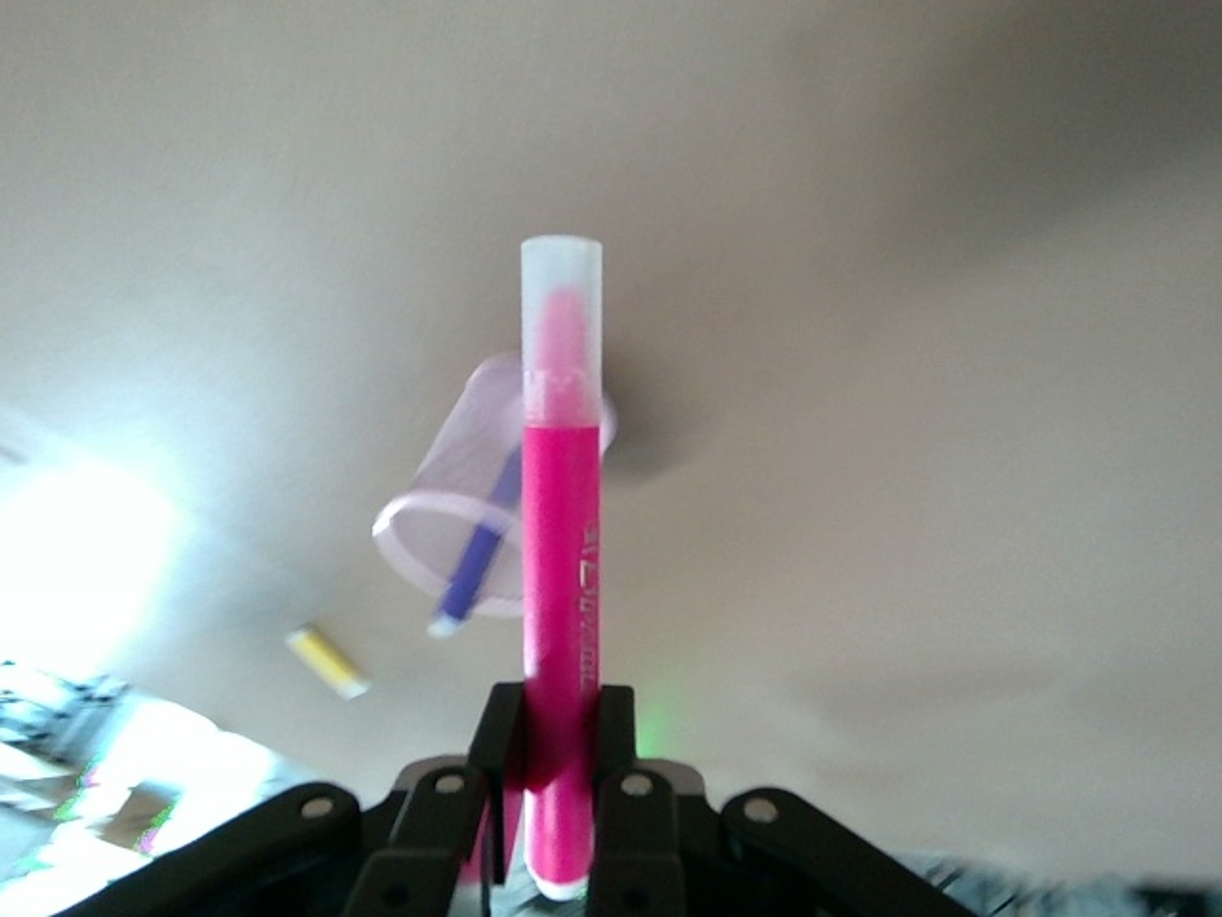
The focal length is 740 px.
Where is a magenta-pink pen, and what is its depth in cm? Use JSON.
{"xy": [562, 266], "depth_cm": 13.8}
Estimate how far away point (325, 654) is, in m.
0.75
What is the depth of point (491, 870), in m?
0.12
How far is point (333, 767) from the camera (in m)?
1.22
